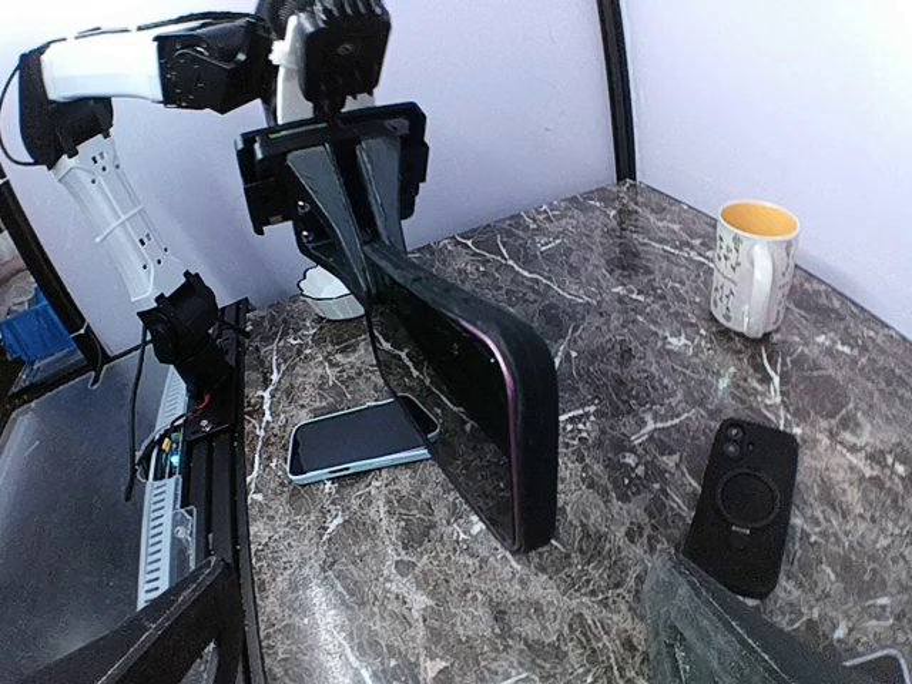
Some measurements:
Operator: Which way should the gripper move sideways to bump into the patterned mug, left or right, from the camera's view?
Robot: right
Operator: If a plan requires the patterned mug to be left of the gripper in the camera view, is that requirement met?
Robot: no
